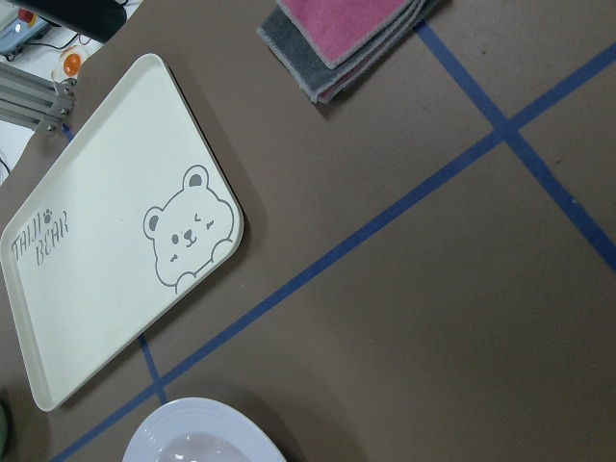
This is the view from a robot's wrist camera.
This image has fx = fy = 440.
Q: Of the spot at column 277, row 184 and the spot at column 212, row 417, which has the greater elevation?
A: the spot at column 212, row 417
